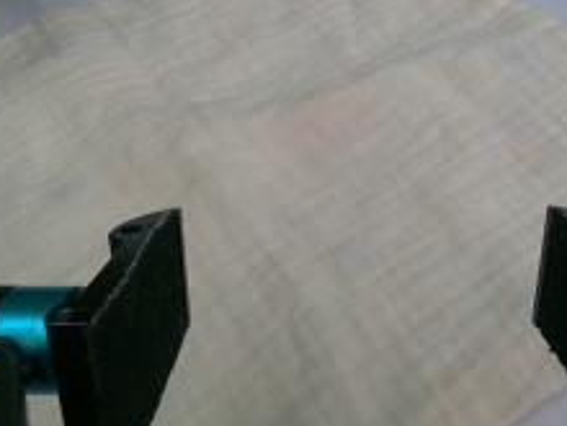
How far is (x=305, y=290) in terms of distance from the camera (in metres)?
0.189

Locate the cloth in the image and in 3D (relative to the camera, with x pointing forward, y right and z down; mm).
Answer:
(313, 174), at (218, 12, -15)

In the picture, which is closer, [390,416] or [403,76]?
[390,416]

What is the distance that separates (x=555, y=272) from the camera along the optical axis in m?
0.101

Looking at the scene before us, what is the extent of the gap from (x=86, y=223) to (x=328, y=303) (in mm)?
100

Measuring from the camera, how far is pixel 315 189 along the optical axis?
0.213 metres

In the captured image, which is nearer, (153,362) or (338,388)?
(153,362)

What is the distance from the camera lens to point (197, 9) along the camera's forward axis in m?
0.290

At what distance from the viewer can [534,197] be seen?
0.649 feet

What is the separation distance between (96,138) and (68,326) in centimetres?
18.9

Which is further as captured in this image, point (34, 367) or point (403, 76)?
point (403, 76)

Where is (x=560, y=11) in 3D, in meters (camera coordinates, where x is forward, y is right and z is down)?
(0.254, 0.128, -0.093)

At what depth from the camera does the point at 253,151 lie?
0.750ft

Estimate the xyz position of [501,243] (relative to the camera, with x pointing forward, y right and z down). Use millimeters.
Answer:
(189, 75, 11)

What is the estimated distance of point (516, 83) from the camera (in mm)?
231

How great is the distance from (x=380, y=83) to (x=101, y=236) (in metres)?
0.131

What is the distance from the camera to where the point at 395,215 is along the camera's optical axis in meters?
0.202

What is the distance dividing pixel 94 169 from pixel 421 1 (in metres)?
0.172
